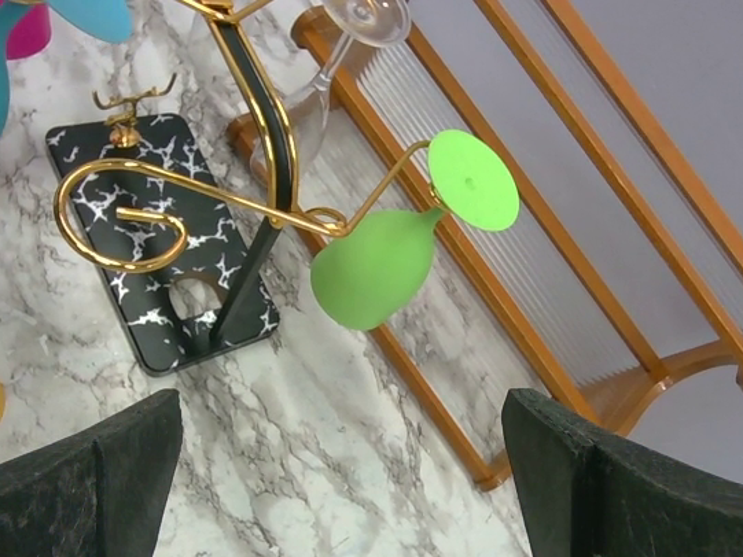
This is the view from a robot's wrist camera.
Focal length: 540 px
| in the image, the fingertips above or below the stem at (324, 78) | below |
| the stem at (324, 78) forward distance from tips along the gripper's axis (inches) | 14 |
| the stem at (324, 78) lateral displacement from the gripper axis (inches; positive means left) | 1 |
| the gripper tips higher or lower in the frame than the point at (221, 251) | lower |
